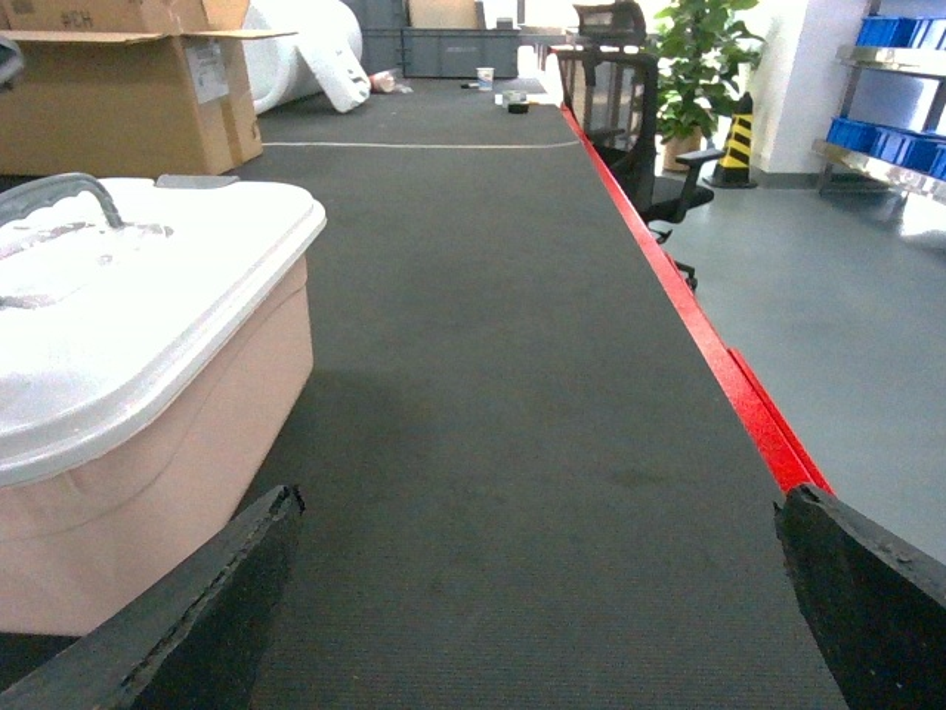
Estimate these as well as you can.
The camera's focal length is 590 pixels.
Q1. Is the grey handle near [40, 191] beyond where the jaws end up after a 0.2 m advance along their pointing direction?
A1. yes

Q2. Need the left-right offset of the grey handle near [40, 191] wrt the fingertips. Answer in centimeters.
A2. Maybe 25.8 cm left.

